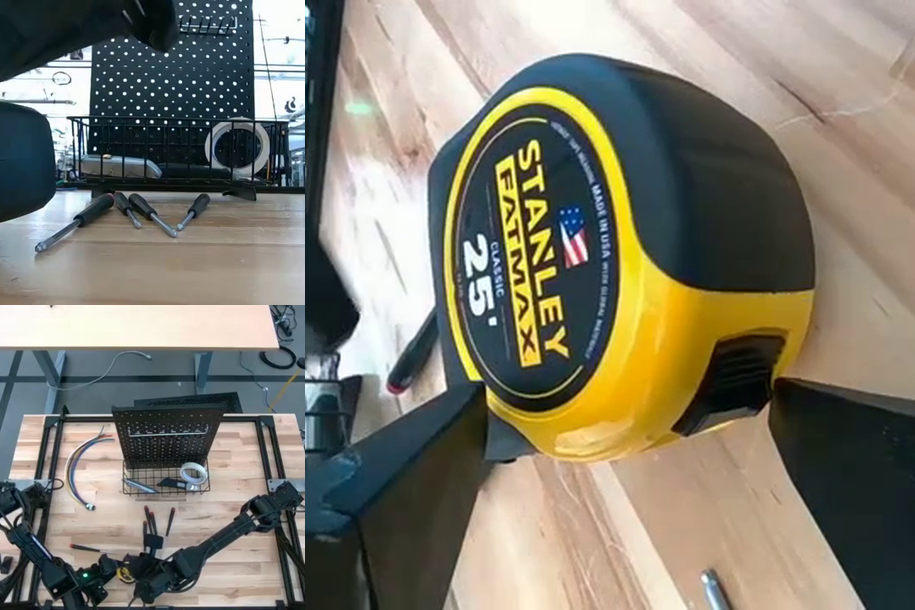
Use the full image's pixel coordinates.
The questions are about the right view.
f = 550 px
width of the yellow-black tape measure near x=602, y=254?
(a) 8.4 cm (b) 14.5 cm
a
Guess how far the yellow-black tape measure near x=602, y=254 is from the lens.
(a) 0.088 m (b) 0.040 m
a
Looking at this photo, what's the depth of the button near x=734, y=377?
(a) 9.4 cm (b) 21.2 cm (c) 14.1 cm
a
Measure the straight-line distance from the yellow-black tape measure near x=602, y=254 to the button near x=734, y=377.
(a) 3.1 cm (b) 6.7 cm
a
